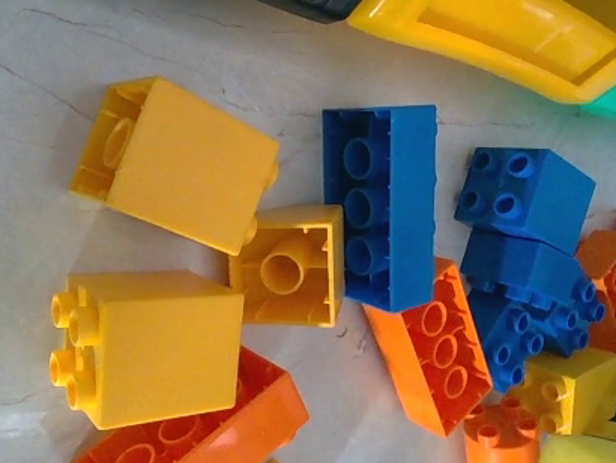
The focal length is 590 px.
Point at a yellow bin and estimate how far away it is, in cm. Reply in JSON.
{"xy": [559, 2], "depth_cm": 17.8}
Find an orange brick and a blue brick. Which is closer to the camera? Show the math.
Orange brick: at (428, 341), depth ≈ 21.6 cm
Blue brick: at (379, 149), depth ≈ 18.2 cm
Compare the depths: 18.2 < 21.6
Closer to the camera: blue brick
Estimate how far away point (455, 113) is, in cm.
23.2
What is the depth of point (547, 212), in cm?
22.2
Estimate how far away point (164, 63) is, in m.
0.166
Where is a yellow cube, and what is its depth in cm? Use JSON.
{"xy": [169, 160], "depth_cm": 13.7}
